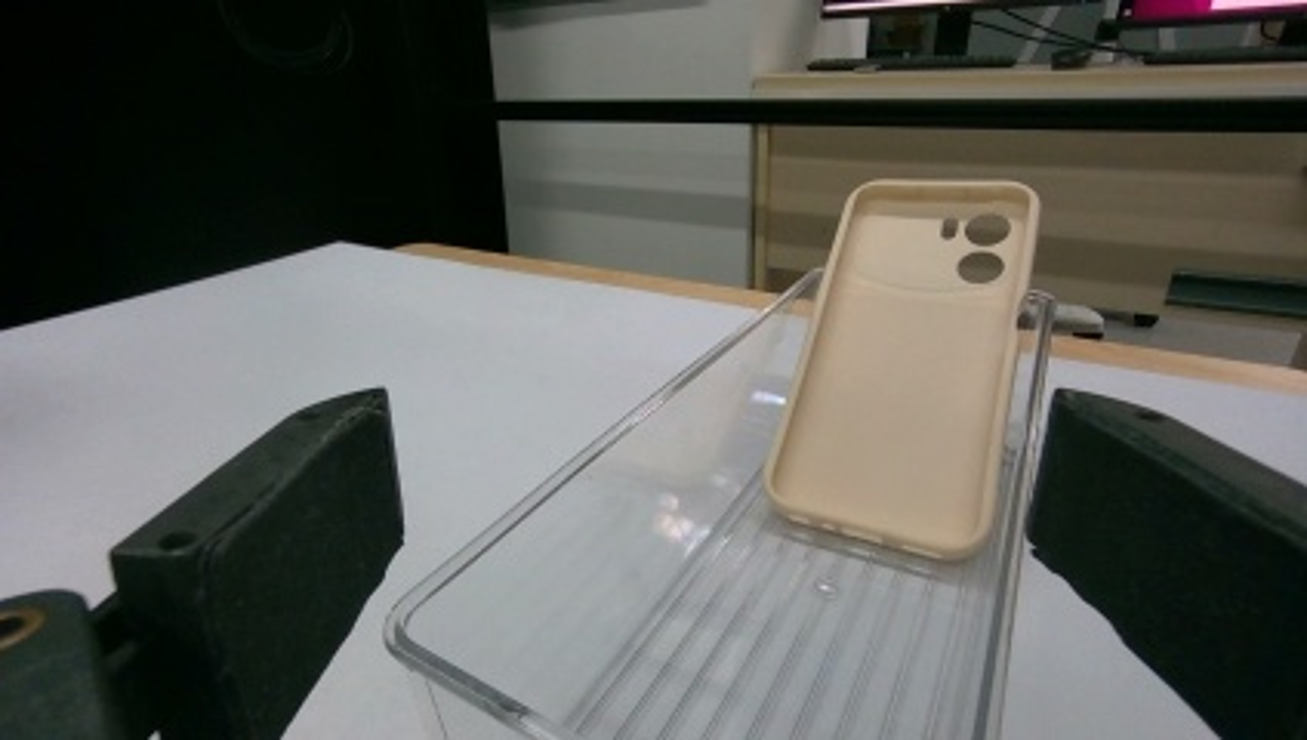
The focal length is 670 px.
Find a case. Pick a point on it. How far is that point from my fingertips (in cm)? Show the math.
Where the fingertips would meet: at (704, 408), depth ≈ 11.2 cm
Case: at (901, 371), depth ≈ 26.7 cm
Forward = object depth - fingertip depth = 26.7 - 11.2 = 15.5 cm
Right of the fingertips ≈ 9.1 cm
Down from the fingertips ≈ -0.5 cm
Total distance = √(forward² + right² + down²) = √(15.5² + 9.1² + (-0.5)²) = 18.0 cm
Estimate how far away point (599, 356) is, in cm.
41.1
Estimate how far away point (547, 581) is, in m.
0.176
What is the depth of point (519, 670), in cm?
17.6
